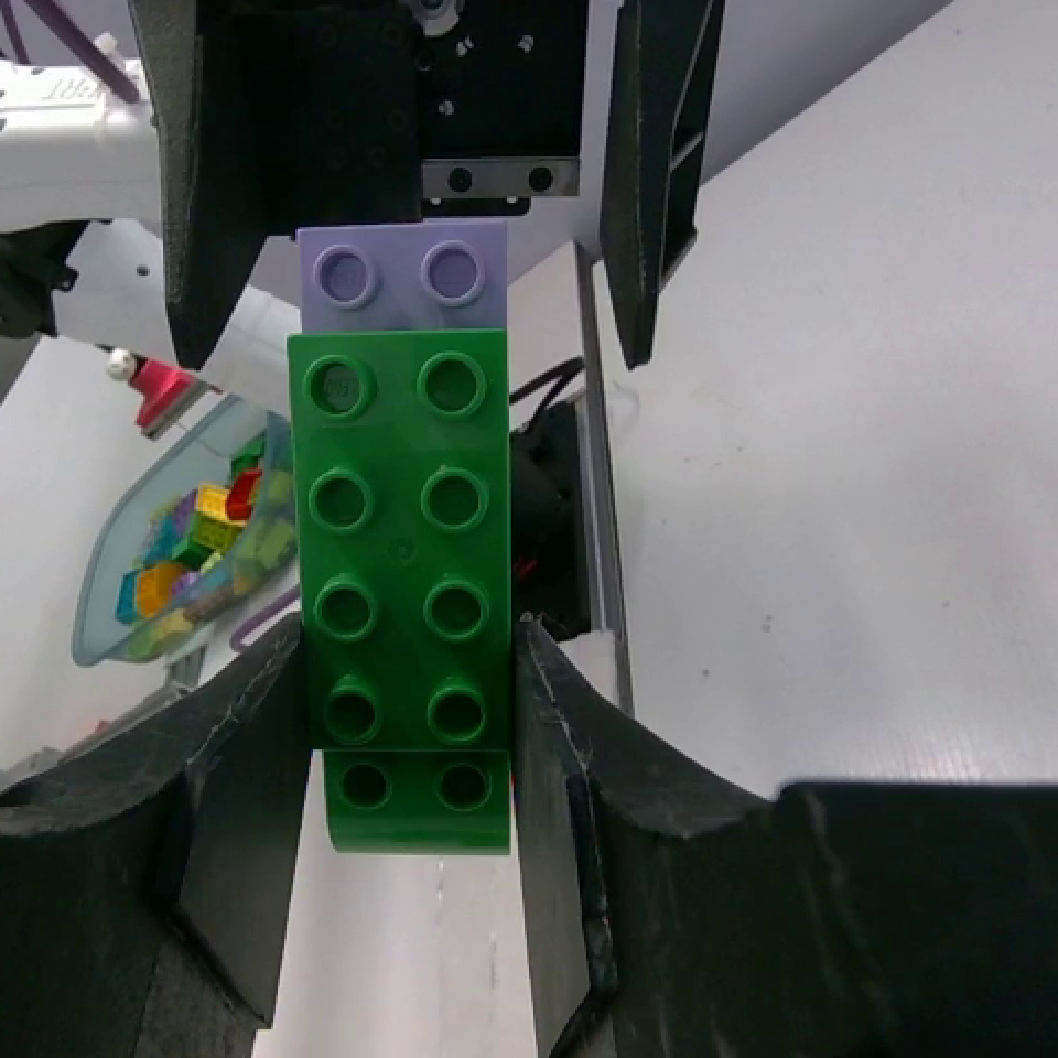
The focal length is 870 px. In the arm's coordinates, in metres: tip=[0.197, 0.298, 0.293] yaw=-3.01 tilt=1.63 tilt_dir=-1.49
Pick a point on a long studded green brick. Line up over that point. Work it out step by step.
Long studded green brick: pixel (400, 585)
Where the gripper would land: (992, 991)
Gap right in the image ≈ 0.016 m, ignoring height (the point only appears left of the landing spot because of the viewpoint)
Gap up in the image ≈ -0.009 m, ignoring height (the point only appears above the landing spot because of the viewpoint)
Image right, in the arm's axes = (cos(yaw), sin(yaw)) = (cos(-3.01), sin(-3.01)) = (-0.991, -0.131)
Image up, in the arm's axes = (-sin(yaw), cos(yaw)) = (0.131, -0.991)
Move = gap right · image right + gap up · image up = 0.016 · (-0.991, -0.131) + (-0.009) · (0.131, -0.991) = (-0.017, 0.007) m
New position = tip + move = (0.197, 0.298) + (-0.017, 0.007) = (0.180, 0.305) m
Distance to move = √((-0.017)² + 0.007²) = 0.018 m
Already lined up (within 0.02 m)? 0.018 < 0.02, so yes
